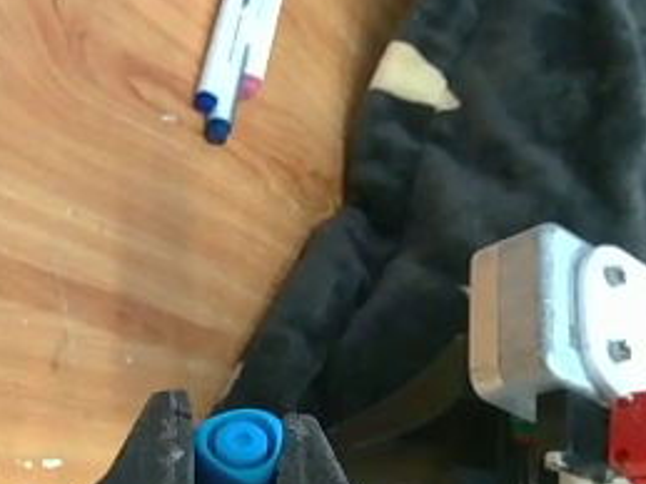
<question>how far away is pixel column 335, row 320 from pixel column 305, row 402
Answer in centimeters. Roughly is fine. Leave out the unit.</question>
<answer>4</answer>
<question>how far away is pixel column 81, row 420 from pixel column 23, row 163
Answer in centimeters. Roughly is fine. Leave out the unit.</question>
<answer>8</answer>
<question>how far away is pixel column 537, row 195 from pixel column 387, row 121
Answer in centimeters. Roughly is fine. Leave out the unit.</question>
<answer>10</answer>
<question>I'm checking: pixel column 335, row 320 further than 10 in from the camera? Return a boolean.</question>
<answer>true</answer>
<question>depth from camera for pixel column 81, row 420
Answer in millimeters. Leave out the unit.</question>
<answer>309</answer>
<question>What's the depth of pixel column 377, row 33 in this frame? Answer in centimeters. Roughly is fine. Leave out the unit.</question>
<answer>63</answer>
